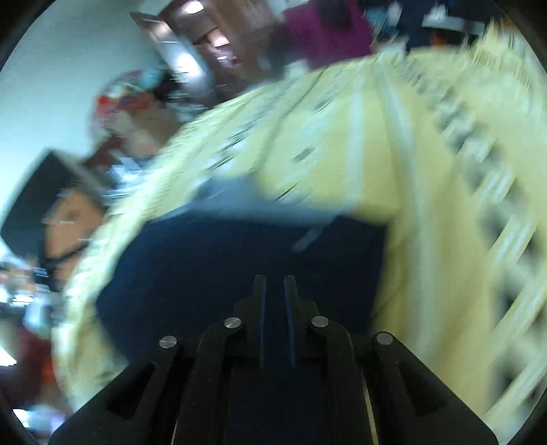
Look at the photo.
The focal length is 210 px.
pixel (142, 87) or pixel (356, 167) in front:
Pixel (356, 167).
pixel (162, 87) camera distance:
60.1 inches.
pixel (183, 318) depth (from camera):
8.7 inches.
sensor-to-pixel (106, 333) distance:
10.4 inches.
